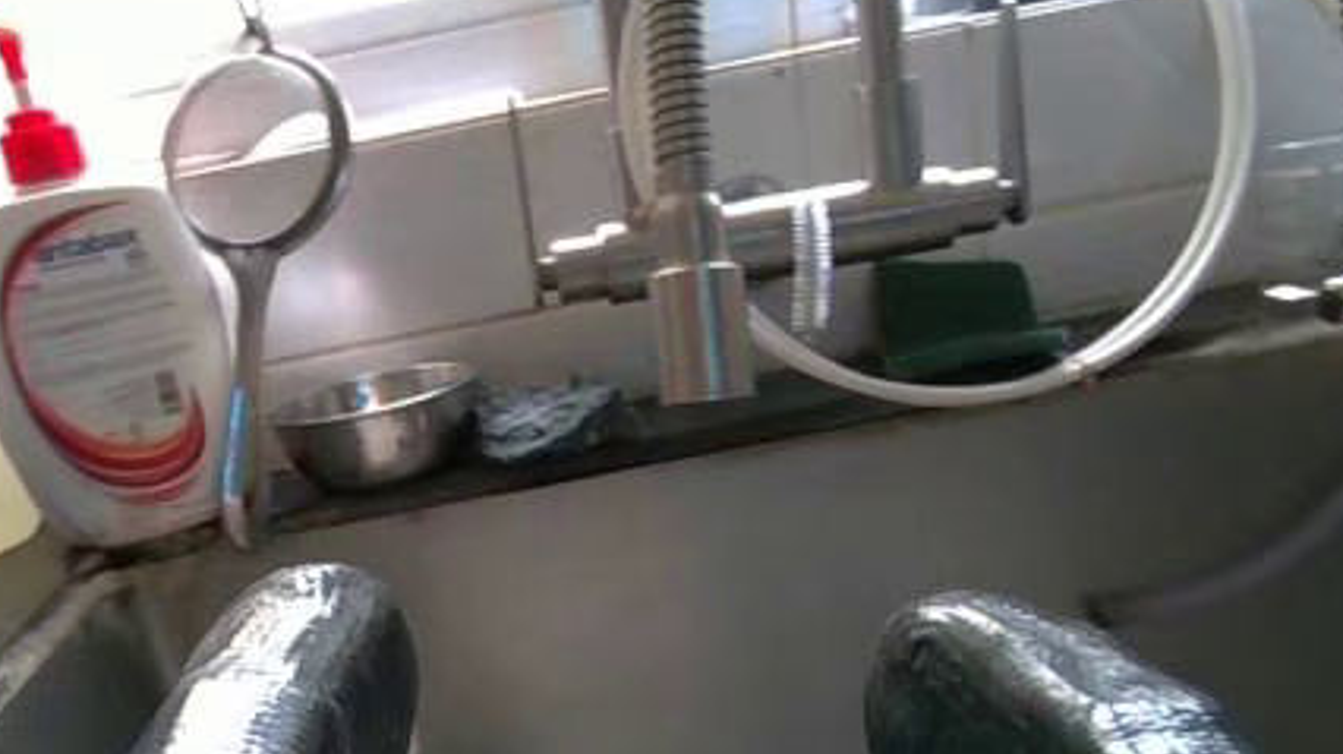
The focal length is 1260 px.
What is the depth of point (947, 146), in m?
0.491
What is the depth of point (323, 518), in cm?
49.5
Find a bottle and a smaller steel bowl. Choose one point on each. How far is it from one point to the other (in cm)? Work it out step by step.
Bottle: pixel (93, 291), depth ≈ 46.7 cm
Smaller steel bowl: pixel (379, 430), depth ≈ 48.6 cm
Offset in the image plane ≈ 11.6 cm
Depth offset = 48.6 - 46.7 = 1.9 cm
Straight-line distance = sqrt(offset in the image plane^2 + depth offset^2) = sqrt(11.6^2 + 1.9^2) = 11.8 cm
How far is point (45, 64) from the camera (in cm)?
51.2
